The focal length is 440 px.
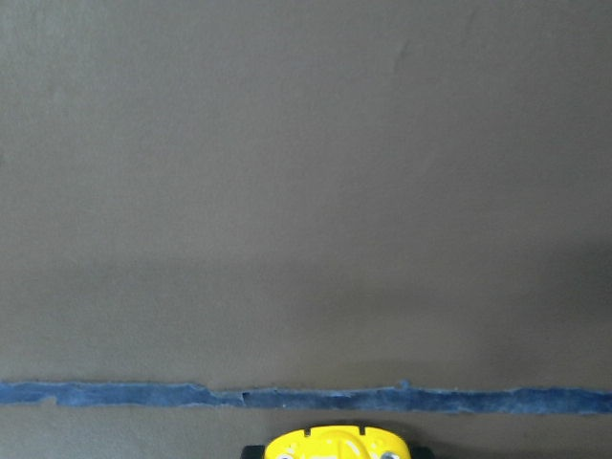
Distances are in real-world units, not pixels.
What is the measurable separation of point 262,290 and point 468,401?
78mm

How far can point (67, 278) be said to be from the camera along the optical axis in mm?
148

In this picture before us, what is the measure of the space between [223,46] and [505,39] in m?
0.080

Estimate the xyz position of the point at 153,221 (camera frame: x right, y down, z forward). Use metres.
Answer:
(-0.049, -0.003, 0.142)

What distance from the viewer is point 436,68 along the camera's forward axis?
0.127 m

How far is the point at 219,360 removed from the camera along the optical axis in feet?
0.495

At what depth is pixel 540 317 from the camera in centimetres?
14.1

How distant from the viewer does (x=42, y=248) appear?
146mm

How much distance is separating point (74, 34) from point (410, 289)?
0.127 m

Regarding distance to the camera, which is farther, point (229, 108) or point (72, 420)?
point (72, 420)

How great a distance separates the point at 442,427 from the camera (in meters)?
0.151

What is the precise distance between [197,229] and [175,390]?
0.058m

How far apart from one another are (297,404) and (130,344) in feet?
0.199

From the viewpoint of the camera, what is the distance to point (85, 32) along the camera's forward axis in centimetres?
13.0

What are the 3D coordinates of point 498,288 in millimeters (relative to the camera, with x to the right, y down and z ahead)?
(60, 18, 140)

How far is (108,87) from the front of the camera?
133 mm

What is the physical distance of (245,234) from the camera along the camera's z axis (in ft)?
0.462

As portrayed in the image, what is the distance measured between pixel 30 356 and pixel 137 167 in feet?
0.259

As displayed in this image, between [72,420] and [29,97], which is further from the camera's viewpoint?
[72,420]

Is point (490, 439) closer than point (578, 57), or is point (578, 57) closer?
point (578, 57)

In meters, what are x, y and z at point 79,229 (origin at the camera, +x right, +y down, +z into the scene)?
(-0.073, -0.001, 0.144)
